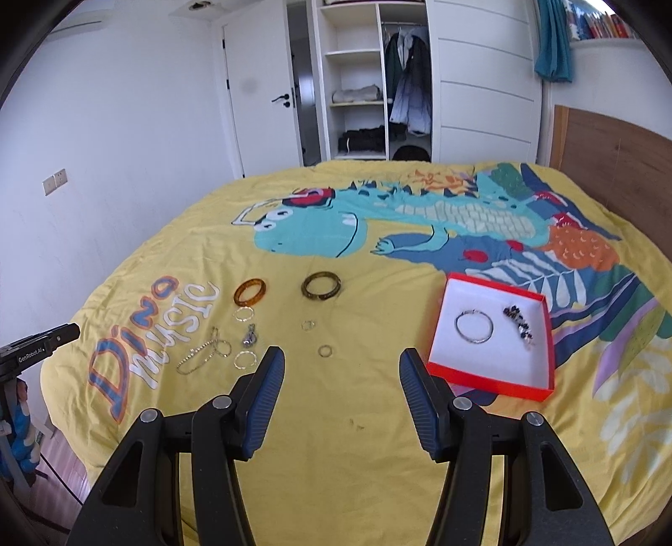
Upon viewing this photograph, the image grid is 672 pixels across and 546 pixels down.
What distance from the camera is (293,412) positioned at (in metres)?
0.318

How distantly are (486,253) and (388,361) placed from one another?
1.259ft

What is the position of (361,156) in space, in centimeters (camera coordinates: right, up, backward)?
(13.1, 86.4, -157.1)

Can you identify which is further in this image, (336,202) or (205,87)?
(205,87)

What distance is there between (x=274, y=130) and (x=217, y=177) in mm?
743

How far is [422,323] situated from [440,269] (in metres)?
0.157

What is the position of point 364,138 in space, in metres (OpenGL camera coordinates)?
(0.150, 1.000, -1.541)

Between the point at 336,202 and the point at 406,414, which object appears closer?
the point at 406,414

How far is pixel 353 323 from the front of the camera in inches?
17.18

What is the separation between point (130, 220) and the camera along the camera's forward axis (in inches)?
49.99

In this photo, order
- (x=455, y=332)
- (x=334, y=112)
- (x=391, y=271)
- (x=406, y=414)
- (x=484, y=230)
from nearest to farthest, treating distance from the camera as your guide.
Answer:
(x=406, y=414) → (x=455, y=332) → (x=391, y=271) → (x=484, y=230) → (x=334, y=112)

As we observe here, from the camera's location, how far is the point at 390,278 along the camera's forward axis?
20.14 inches

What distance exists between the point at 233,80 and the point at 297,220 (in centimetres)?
206.0

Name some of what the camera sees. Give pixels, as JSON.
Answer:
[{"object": "silver chain", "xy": [198, 357]}, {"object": "dark bangle", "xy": [320, 286]}, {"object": "wooden headboard", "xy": [609, 156]}, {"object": "amber bangle", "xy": [249, 291]}, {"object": "silver bangle", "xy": [473, 326]}]

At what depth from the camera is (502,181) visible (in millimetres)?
881

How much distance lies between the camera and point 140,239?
138.5 centimetres

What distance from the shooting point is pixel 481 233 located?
61.5 centimetres

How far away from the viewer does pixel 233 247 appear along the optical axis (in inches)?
26.26
